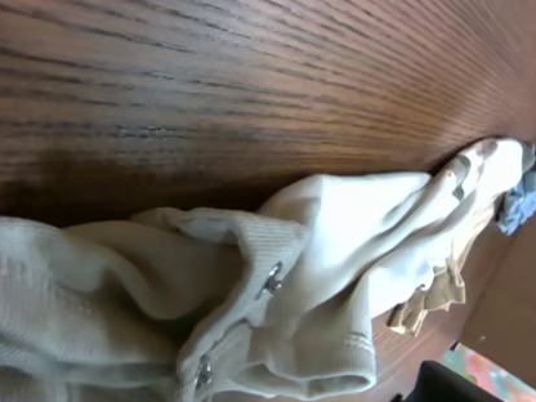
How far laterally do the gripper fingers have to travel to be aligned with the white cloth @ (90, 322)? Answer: 0.028 meters to the left
